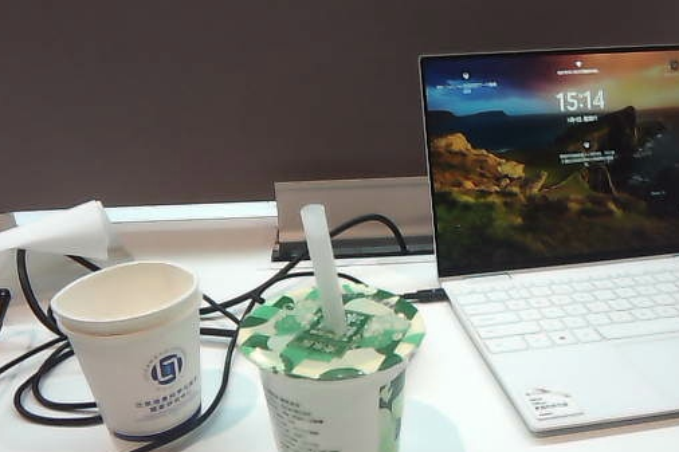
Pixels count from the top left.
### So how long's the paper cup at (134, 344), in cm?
Somewhere around 10.1 centimeters.

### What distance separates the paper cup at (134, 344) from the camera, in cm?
That's 31.9 centimeters.

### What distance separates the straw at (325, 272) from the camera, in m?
It's roughly 0.279 meters from the lens.

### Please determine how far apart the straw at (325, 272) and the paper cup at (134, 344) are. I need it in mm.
They're about 116 millimeters apart.

